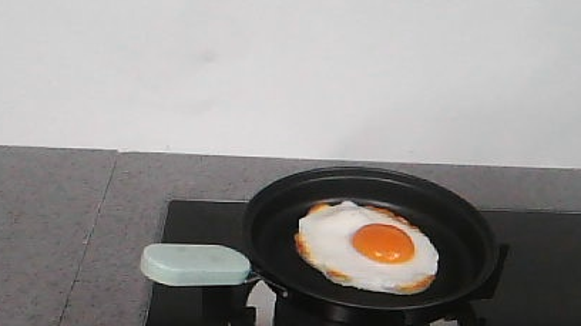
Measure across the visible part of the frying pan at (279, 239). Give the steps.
Actual span ≈ 15.5 cm
Opposite edges: (244, 240), (497, 254)
Apparent span = √((497 − 244)² + (254 − 240)²) = 253 px
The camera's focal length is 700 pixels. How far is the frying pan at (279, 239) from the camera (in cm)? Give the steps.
Distance from the camera = focal length × actual span ÷ apparent span = 700 × 15.5 ÷ 253 = 42.9 cm
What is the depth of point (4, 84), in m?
0.667
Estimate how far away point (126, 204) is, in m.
0.628
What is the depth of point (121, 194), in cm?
64.1
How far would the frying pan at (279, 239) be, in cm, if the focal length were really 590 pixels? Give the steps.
Distance from the camera = focal length × actual span ÷ apparent span = 590 × 15.5 ÷ 253 = 36.1 cm
